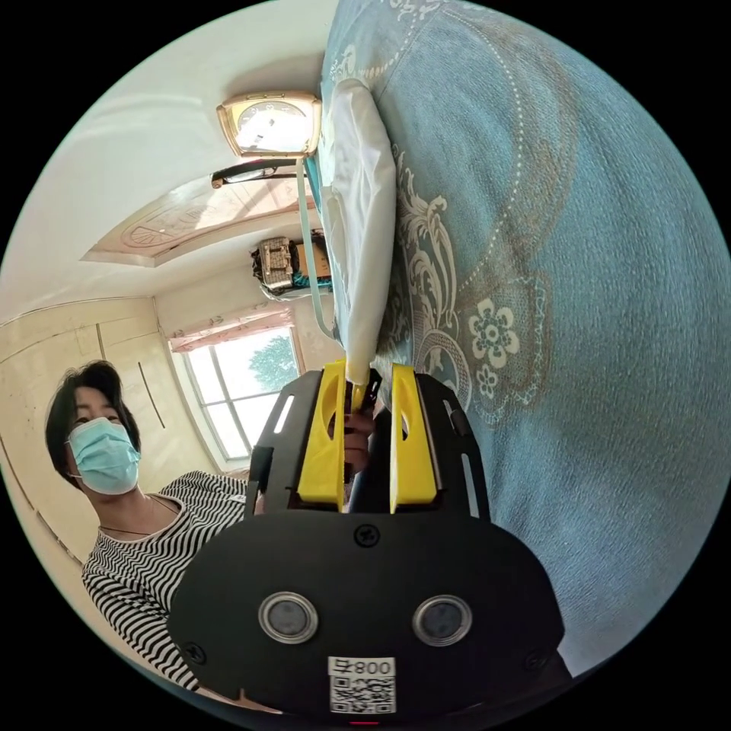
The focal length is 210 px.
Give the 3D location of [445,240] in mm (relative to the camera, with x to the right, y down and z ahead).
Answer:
(57, -95, 130)

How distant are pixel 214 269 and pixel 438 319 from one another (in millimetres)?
2922

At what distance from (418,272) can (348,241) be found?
21.7cm

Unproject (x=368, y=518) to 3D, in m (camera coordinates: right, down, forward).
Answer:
(0.000, 0.039, 0.048)

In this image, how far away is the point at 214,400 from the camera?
3009mm

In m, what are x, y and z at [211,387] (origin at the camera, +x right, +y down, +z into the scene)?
(-2.564, 0.250, 2.926)

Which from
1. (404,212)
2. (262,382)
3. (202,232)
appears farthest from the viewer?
(262,382)

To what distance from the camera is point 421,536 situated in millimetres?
44

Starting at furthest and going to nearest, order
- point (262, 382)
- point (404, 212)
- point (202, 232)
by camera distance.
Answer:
point (262, 382), point (202, 232), point (404, 212)

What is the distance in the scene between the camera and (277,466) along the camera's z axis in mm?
66

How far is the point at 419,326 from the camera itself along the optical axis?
7.94 inches

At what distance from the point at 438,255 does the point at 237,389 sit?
3589 mm

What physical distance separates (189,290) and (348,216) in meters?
3.11

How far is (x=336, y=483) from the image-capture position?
63 millimetres

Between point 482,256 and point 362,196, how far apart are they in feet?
0.68

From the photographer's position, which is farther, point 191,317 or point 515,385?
point 191,317

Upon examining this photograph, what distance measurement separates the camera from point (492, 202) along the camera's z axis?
0.261ft

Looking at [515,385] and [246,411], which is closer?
[515,385]

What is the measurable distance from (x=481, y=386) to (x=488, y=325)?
1.58 inches

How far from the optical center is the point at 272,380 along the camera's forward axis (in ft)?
10.10

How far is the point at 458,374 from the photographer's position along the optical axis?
153 mm

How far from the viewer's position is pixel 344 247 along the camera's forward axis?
1.182ft
